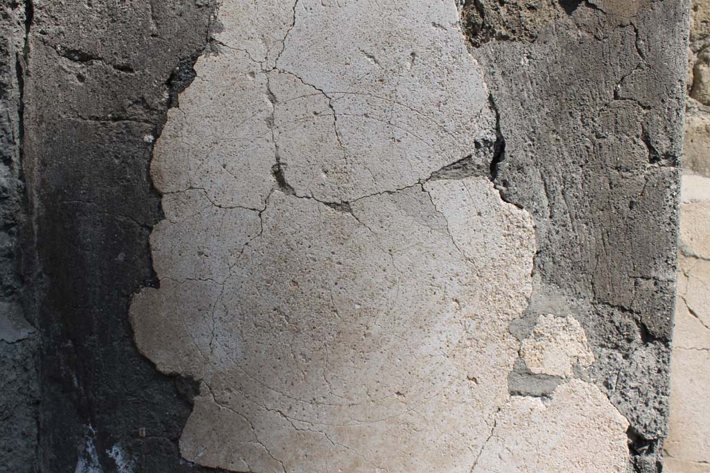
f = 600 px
(1) Tell me the width of the small stucco fragment at (556,347) in the real world.
(A) 1.3 inches
(B) 2.6 inches
(C) 5.0 inches
Solution: B
